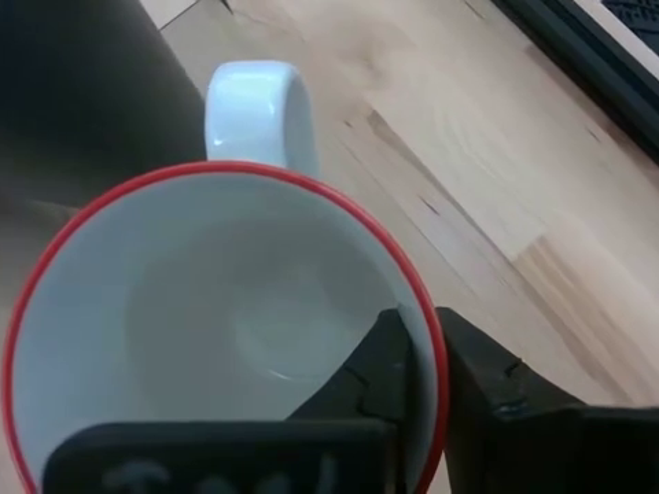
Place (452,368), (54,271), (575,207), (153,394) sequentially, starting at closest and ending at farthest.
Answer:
(452,368) < (54,271) < (153,394) < (575,207)

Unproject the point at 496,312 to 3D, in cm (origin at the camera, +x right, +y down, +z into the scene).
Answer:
(8.7, 3.4, 22.5)

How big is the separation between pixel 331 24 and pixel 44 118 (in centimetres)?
20.0

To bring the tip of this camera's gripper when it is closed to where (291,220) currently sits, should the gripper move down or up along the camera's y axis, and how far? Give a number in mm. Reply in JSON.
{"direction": "up", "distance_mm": 26}

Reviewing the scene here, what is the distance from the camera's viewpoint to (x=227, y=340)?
136 mm

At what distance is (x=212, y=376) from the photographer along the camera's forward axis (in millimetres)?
133

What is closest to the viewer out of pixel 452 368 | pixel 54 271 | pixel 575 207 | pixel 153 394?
pixel 452 368

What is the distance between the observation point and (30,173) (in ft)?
0.41

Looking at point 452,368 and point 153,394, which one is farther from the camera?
point 153,394

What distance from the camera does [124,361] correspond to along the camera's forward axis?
0.12m

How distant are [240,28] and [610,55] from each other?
8.29 inches

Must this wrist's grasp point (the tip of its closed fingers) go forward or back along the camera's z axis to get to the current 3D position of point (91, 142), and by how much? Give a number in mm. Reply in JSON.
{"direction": "forward", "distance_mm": 21}

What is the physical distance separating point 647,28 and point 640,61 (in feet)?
1.25

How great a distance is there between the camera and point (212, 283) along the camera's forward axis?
13.0cm

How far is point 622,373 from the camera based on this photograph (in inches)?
8.26

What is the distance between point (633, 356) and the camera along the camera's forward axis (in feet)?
0.69

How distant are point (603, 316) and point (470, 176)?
100mm

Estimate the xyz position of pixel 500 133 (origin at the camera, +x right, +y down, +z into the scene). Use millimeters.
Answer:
(94, -62, 239)

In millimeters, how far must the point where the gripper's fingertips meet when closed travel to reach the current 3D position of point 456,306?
130

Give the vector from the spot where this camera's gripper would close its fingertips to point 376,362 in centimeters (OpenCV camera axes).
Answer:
(-1.2, 0.0, -3.3)

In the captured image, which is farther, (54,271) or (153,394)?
(153,394)

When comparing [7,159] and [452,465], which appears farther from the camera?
[7,159]

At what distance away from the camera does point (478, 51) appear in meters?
0.25

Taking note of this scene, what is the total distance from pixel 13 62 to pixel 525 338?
22.2 centimetres

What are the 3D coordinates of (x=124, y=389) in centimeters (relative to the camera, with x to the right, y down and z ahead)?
(-5.2, 3.6, 11.8)

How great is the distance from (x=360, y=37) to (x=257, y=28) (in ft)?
0.21

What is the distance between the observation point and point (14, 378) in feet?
0.32
